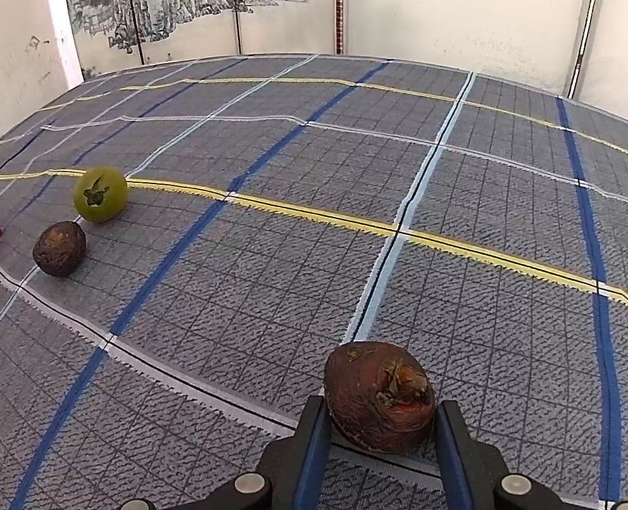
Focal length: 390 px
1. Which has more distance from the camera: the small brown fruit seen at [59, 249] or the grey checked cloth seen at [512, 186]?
grey checked cloth
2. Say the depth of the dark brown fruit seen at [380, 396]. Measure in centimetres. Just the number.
10.2
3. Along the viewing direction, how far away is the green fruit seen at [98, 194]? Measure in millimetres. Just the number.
215
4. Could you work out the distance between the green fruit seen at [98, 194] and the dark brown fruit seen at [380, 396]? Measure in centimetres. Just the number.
20.7
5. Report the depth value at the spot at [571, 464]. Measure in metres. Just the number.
0.097
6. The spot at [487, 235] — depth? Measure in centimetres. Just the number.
18.7
